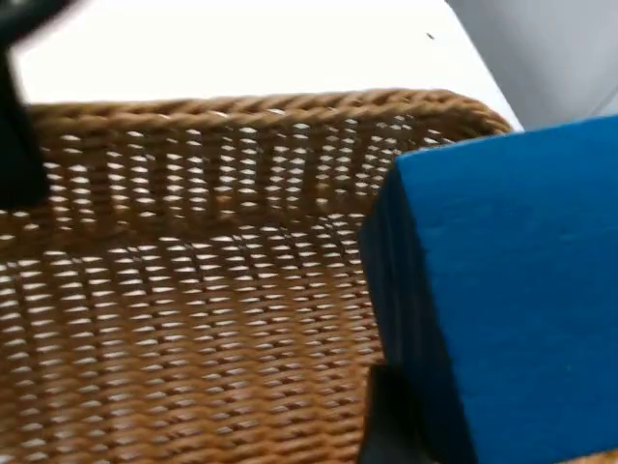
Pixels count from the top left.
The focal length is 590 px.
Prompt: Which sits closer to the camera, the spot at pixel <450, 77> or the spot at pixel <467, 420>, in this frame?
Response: the spot at pixel <467, 420>

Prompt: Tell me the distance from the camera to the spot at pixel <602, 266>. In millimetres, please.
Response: 93 mm

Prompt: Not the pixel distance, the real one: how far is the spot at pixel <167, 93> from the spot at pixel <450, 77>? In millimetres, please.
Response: 298 mm

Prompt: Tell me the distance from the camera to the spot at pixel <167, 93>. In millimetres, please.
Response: 495 mm

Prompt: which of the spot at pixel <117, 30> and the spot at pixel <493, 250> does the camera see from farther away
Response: the spot at pixel <117, 30>

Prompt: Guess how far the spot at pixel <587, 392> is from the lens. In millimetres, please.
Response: 86 mm

